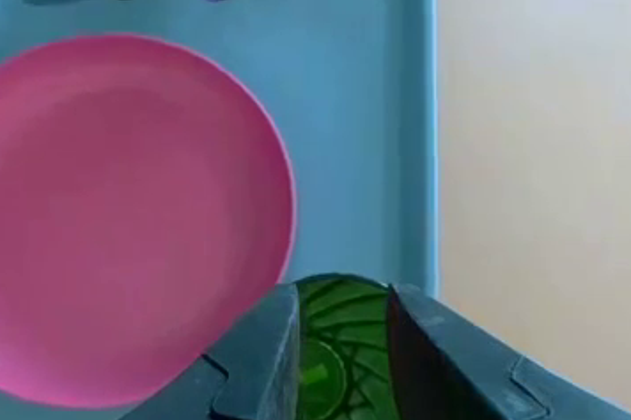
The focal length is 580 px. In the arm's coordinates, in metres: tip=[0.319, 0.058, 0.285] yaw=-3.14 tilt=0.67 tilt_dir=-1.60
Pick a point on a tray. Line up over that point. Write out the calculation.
Tray: at (321, 36)
Going straight down, the gripper lands at: (303, 378)
Offset right in the picture: about 0.013 m
Offset up in the picture: about 0.261 m
Picture right, in the arm's axes = (cos(yaw), sin(yaw)) = (cos(-3.14), sin(-3.14)) = (-1.000, -0.002)
Picture up, in the arm's axes = (-sin(yaw), cos(yaw)) = (0.002, -1.000)
Move = offset right * picture right + offset up * picture up = 0.013 * (-1.000, -0.002) + 0.261 * (0.002, -1.000) = (-0.012, -0.261) m
New position = tip + move = (0.319, 0.058) + (-0.012, -0.261) = (0.307, -0.203) m
Distance to move = sqrt((-0.012)^2 + (-0.261)^2) = 0.261 m
Lined up before moving (within 0.02 m)? 0.261 >= 0.02, so no
